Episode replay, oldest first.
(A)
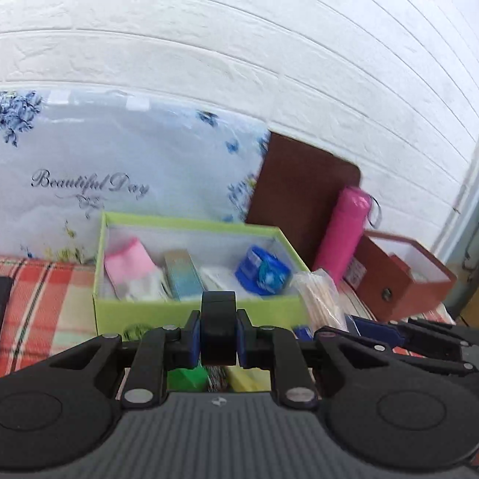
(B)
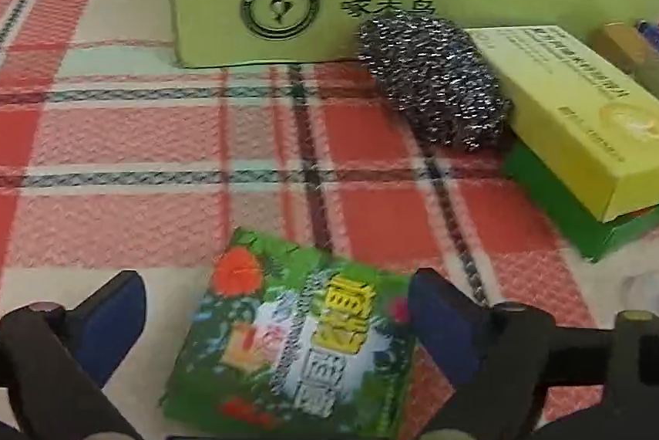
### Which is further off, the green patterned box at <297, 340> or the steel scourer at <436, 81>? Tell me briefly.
It's the steel scourer.

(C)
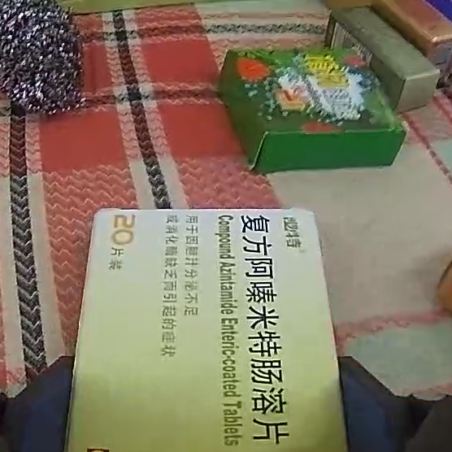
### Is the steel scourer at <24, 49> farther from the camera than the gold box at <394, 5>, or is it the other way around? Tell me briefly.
The gold box is further away.

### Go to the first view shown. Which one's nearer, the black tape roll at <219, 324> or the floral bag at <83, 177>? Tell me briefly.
Should be the black tape roll.

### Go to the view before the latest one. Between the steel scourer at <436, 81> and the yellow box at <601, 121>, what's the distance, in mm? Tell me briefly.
Straight line: 69 millimetres.

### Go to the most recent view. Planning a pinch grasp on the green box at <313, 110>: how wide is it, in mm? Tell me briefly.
69 millimetres or so.

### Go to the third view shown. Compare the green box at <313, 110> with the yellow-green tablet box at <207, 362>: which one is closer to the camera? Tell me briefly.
It looks like the yellow-green tablet box is nearer.

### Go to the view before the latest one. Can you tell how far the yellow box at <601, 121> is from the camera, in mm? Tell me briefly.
I'd say 194 millimetres.

